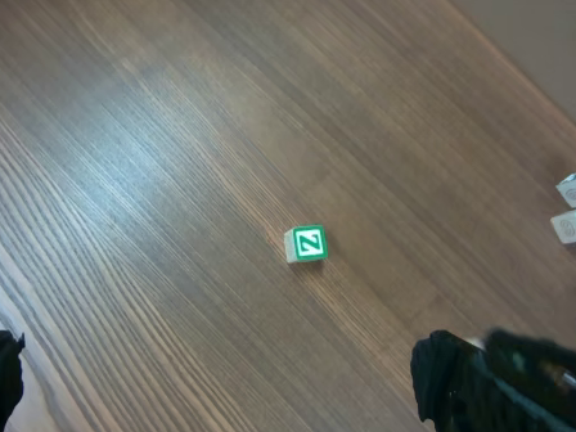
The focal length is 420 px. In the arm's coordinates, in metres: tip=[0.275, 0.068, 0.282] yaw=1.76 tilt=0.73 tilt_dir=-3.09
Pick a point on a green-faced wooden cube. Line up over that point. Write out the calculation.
Green-faced wooden cube: at (306, 244)
Going straight down, the gripper lands at: (183, 329)
Error right in the image ≈ 0.108 m
Error up in the image ≈ 0.075 m
Image right, in the arm's axes = (cos(yaw), sin(yaw)) = (cos(1.76), sin(1.76)) = (-0.188, 0.982)
Image up, in the arm's axes = (-sin(yaw), cos(yaw)) = (-0.982, -0.188)
Move = error right × image right + error up × image up = 0.108 × (-0.188, 0.982) + 0.075 × (-0.982, -0.188) = (-0.094, 0.092) m
Target = tip + move = (0.275, 0.068) + (-0.094, 0.092) = (0.181, 0.160) m
Distance to move = √((-0.094)² + 0.092²) = 0.132 m
Lined up to begin with (within 0.02 m)? 0.132 ≥ 0.02, so no
